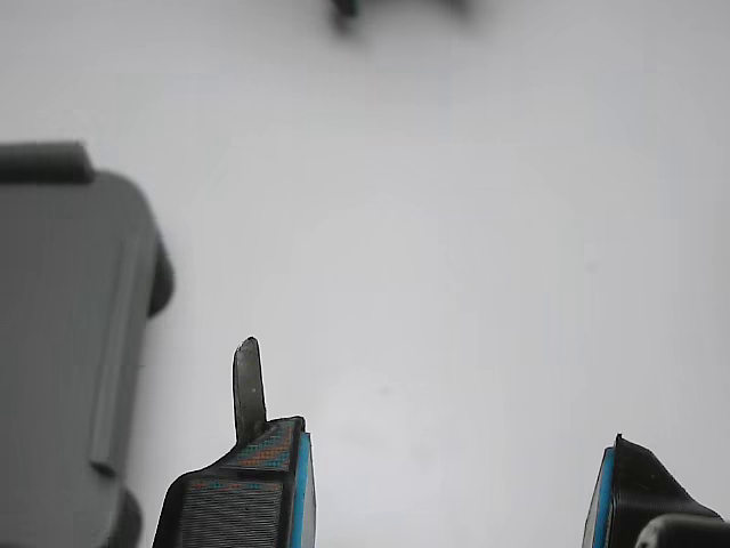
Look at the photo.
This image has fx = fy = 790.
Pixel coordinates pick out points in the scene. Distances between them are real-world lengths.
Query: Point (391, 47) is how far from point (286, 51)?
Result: 5.8 centimetres.
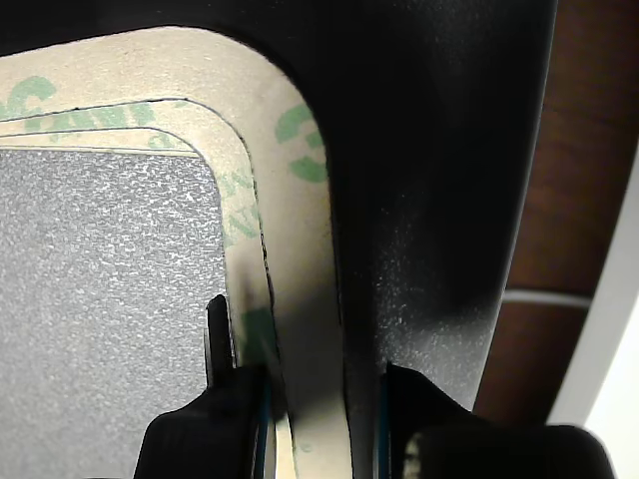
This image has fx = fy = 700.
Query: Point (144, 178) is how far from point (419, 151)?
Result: 5.1 centimetres.
